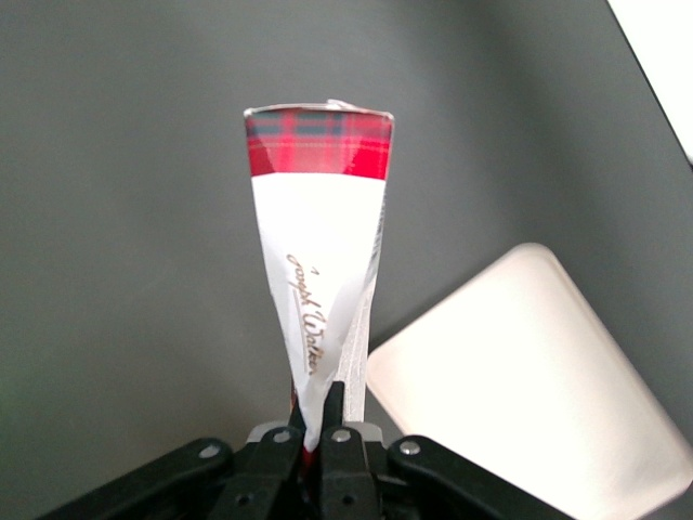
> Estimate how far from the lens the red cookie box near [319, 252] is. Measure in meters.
Approx. 0.12 m
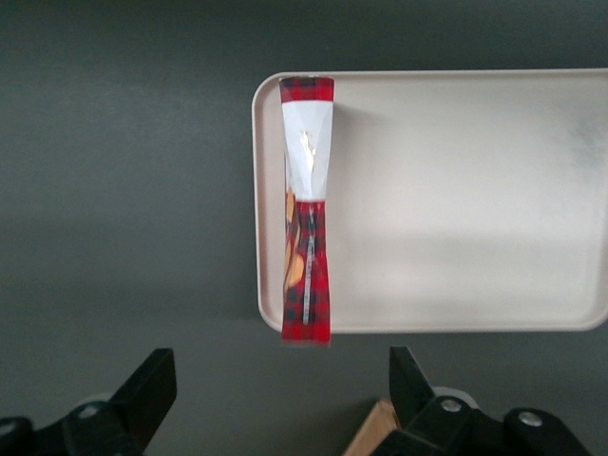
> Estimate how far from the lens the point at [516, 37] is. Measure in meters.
Approx. 0.35 m
